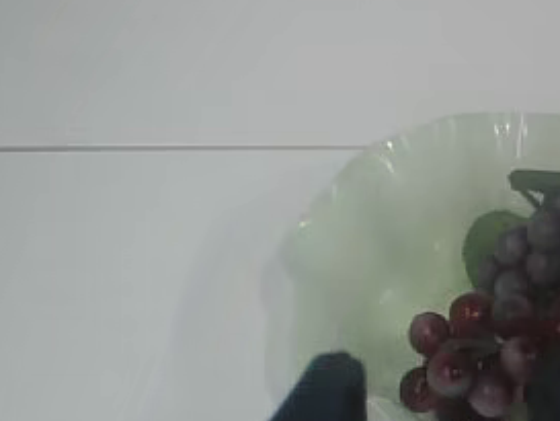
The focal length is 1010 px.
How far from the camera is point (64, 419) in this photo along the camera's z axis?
0.475 metres

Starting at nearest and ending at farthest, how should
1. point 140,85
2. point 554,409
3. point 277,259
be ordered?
point 554,409 < point 277,259 < point 140,85

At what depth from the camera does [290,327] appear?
1.634 feet

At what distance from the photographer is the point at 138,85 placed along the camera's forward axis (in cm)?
65.0

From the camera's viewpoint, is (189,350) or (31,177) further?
(31,177)

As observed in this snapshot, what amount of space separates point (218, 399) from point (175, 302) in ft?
0.212

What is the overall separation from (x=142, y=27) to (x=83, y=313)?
249mm

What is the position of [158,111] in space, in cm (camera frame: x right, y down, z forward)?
(-7.3, -6.0, 63.0)

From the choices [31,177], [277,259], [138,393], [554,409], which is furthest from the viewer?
[31,177]

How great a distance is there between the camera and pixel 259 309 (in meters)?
0.509

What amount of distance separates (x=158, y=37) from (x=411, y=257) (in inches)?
10.69

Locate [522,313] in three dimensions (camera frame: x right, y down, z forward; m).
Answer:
(0.095, 0.041, 0.391)

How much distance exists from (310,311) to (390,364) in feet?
0.163

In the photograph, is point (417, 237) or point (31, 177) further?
point (31, 177)

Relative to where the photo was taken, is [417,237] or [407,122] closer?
[417,237]

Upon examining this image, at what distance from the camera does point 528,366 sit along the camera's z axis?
1.245 ft

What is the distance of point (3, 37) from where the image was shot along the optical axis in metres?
0.700

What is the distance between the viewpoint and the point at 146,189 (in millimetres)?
579

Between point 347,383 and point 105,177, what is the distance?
1.623 ft

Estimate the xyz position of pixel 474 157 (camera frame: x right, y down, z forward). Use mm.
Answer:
(99, -27, 508)

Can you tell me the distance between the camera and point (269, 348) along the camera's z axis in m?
0.490

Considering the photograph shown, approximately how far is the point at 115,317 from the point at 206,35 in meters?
0.241

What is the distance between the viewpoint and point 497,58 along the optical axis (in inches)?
25.18
